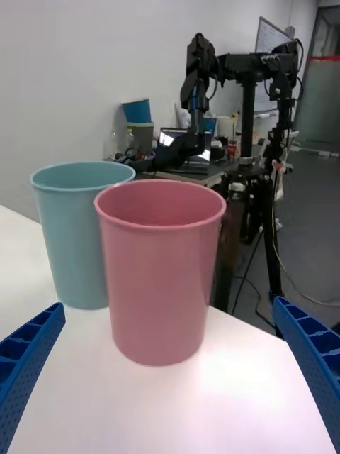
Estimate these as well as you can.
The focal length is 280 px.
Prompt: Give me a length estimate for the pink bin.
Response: 10.5 in.

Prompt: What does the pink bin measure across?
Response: 5.4 in.

